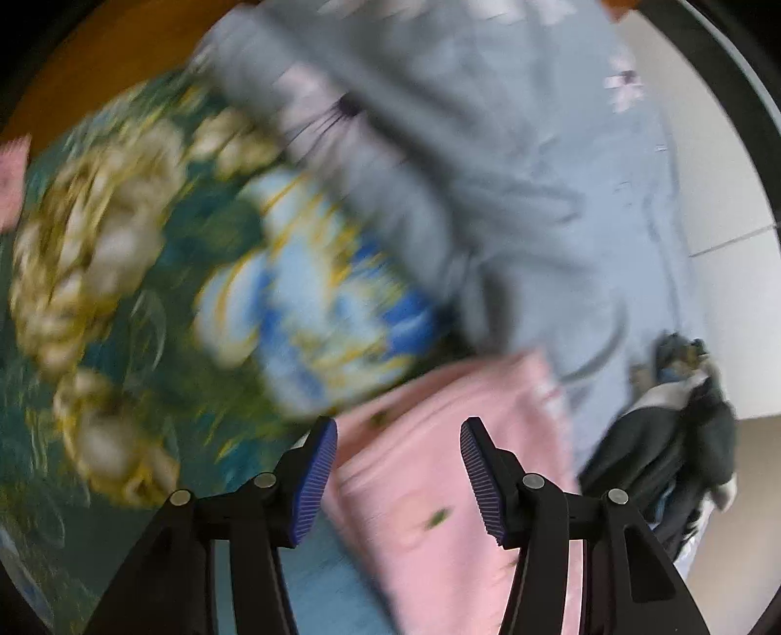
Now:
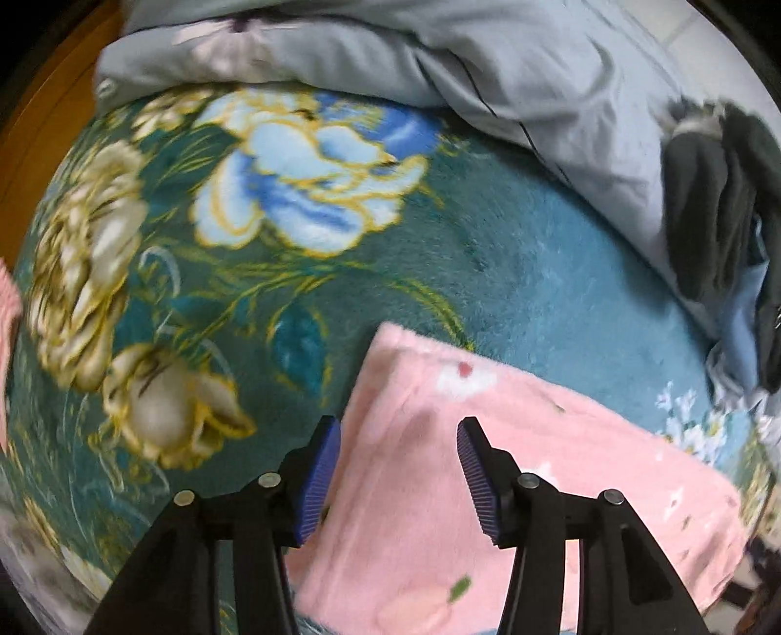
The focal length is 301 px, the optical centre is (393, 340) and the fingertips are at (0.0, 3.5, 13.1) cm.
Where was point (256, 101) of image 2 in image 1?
[305, 207]
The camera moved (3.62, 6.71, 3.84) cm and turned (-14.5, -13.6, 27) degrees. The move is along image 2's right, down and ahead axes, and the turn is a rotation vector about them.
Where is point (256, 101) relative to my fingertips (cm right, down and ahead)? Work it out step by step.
Same point in image 1: (305, 207)
Lens distortion: too large to triangulate
Estimated depth ≈ 16.9 cm
Right of the camera ≈ -11.3 cm
Down from the camera ≈ -19.7 cm
From the fingertips = (right, down, depth) − fingertips = (-11.3, -19.7, 16.9) − (0.0, 3.5, 13.1) = (-11.3, -23.2, 3.8) cm
Is that point where the fingertips would close? no
